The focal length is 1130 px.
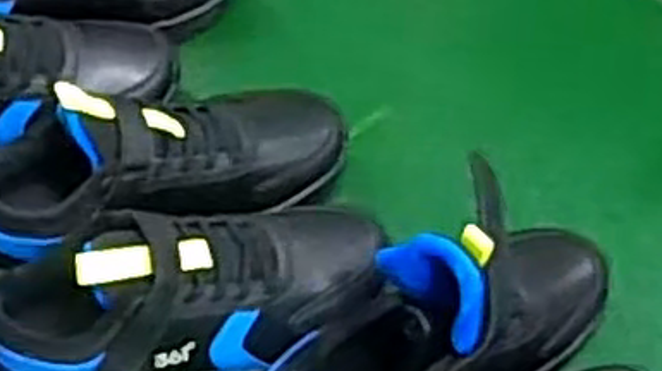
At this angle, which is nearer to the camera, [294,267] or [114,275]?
[114,275]

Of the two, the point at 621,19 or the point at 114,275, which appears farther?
the point at 621,19

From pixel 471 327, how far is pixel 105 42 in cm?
33.4

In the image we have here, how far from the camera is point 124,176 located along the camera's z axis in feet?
2.20

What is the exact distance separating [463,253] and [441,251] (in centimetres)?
1.2

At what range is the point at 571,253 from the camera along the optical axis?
0.72 meters

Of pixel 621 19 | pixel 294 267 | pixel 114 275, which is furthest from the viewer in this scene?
pixel 621 19

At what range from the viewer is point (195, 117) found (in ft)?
2.35

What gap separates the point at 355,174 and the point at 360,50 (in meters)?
0.10

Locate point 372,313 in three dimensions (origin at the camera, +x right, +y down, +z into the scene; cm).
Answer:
(2.3, 7.4, 65.5)

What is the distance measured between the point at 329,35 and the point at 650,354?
1.061 feet

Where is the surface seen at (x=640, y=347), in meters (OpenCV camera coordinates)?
(0.198, 0.105, 0.755)

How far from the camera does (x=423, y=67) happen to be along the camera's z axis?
2.807 ft

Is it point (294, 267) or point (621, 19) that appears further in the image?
point (621, 19)

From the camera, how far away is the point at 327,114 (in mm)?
778

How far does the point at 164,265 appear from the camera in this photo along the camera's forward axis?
64.0cm

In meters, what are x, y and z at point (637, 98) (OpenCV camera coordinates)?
(0.214, -0.061, 0.836)

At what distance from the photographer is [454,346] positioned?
0.60 meters

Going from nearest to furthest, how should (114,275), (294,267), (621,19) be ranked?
(114,275) < (294,267) < (621,19)

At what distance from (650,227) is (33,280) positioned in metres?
0.41

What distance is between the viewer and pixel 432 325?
0.63 meters

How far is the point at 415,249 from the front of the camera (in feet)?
2.00

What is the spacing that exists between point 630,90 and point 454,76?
122 millimetres
